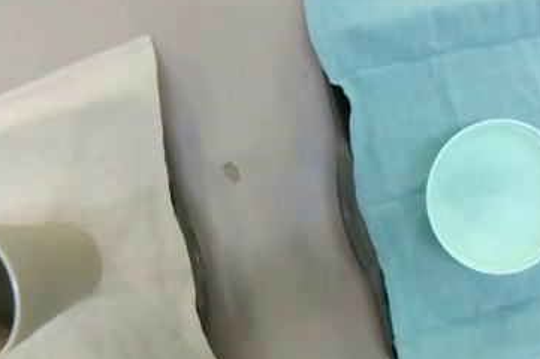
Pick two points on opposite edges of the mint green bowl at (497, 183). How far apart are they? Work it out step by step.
Physical size ≈ 11.4 cm
Edge pixels: (499, 120), (499, 274)
Size in pixels = 274 − 120 = 154 px
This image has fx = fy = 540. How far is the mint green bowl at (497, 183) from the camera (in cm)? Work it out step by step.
Depth = focal length × physical size ÷ size in pixels = 540 × 11.4 ÷ 154 = 40.0 cm
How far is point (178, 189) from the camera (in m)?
0.426
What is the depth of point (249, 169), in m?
0.431
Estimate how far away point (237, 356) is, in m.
0.437
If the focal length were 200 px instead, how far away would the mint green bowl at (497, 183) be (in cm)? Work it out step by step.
Depth = focal length × physical size ÷ size in pixels = 200 × 11.4 ÷ 154 = 14.8 cm
